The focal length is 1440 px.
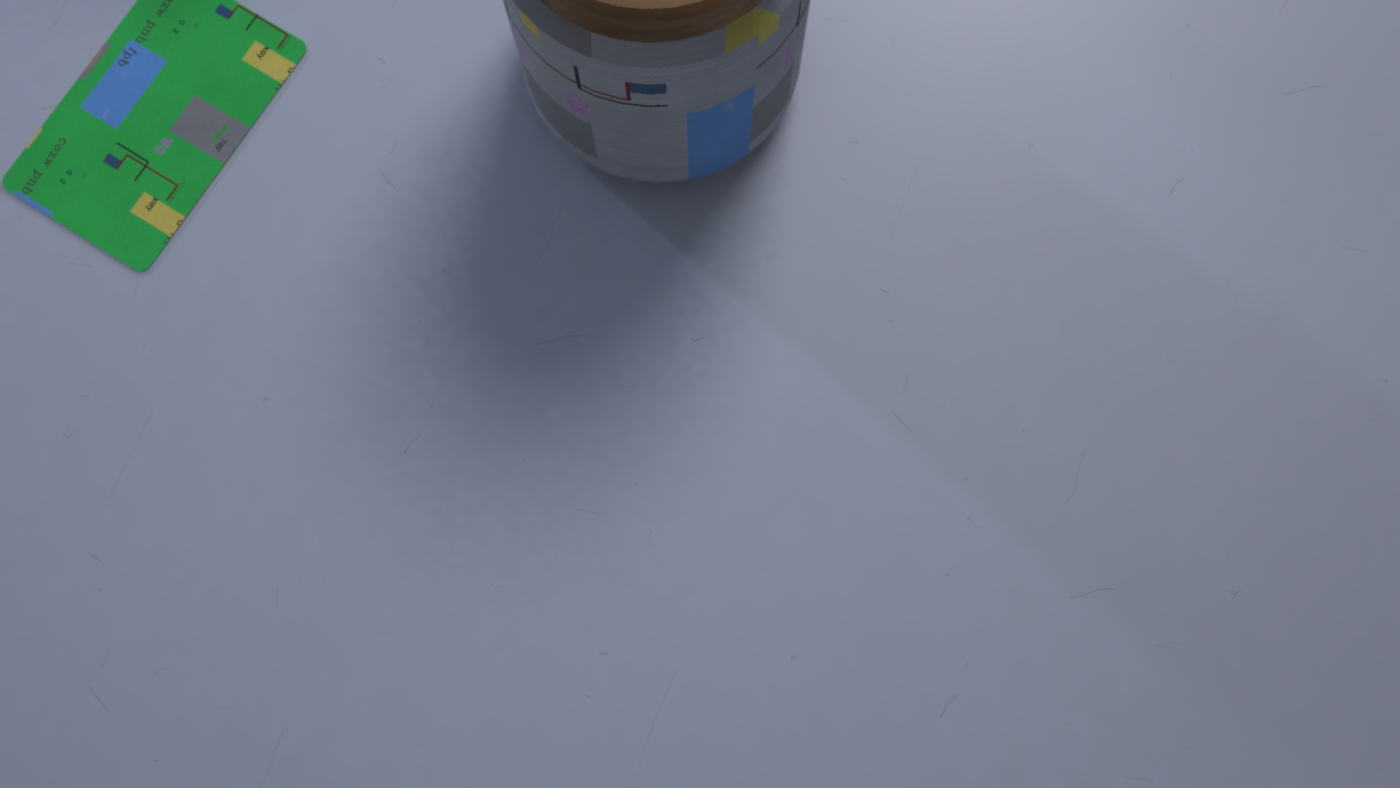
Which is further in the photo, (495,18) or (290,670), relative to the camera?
(495,18)

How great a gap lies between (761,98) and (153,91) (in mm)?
188

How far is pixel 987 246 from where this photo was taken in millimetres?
428

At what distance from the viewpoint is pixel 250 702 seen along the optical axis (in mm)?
400

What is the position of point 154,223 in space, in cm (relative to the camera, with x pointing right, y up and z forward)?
(-16.2, 5.1, 42.9)

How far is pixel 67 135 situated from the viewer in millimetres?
435

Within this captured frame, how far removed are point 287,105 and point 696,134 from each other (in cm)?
13.3

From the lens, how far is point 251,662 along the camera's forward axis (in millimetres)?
402

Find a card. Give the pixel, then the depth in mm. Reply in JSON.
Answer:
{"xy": [153, 122], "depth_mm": 436}

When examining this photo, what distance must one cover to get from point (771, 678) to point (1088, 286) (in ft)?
0.485

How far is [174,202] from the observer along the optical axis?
0.430 metres

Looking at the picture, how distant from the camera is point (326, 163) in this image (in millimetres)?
434

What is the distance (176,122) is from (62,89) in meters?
0.038

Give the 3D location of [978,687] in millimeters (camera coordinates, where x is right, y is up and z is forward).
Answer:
(77, -82, 401)

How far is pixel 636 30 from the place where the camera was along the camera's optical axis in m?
0.338

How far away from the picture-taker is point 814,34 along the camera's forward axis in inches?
17.41

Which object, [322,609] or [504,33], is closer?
[322,609]
